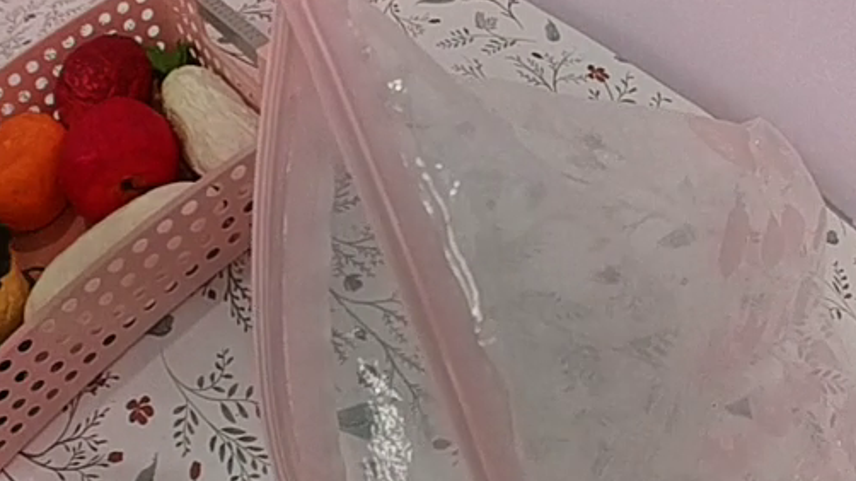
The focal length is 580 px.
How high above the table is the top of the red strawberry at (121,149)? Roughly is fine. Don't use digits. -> seventy-one millimetres
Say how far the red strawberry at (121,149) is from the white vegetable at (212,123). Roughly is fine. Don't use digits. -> fifty-five millimetres
